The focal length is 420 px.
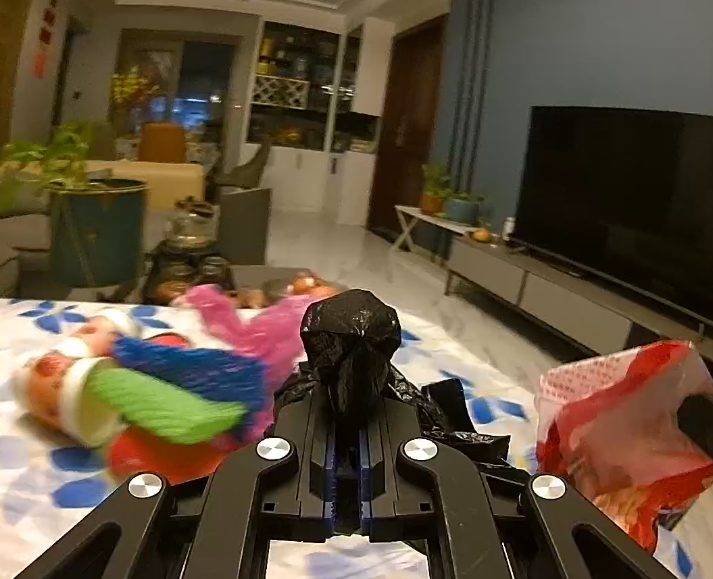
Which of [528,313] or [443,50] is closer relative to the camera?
[528,313]

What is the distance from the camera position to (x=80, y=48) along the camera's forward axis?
11.163 ft

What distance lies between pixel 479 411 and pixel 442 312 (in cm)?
189.0

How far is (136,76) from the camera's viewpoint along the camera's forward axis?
110.15 inches

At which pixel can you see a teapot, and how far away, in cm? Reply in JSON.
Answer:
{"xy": [191, 231], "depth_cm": 94.8}

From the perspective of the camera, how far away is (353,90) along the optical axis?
4171 millimetres

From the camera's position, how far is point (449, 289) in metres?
2.523

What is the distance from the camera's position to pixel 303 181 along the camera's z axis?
480.7 centimetres

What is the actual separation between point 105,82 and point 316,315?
524.5 centimetres

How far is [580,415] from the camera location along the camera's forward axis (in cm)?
14.5

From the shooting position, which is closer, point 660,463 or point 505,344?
point 660,463

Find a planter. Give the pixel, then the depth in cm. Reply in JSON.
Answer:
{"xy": [100, 231], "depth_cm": 50.4}

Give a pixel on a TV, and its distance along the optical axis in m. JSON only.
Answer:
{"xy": [637, 204], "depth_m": 1.490}

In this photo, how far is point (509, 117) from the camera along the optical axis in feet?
8.005

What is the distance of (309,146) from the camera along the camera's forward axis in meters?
4.747

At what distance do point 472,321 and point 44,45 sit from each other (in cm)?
414.9

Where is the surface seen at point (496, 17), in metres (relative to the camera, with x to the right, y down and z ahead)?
(1.045, -1.990, 2.426)

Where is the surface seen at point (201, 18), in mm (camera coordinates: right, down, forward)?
(-1816, -3160, 3821)

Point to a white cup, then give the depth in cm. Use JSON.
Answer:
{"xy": [83, 400], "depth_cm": 22.7}

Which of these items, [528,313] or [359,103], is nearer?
[528,313]

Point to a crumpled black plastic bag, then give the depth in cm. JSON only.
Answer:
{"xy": [351, 339], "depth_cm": 8.9}

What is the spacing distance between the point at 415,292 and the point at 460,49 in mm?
2065

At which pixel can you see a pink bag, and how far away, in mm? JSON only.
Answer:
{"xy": [259, 329], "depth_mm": 298}
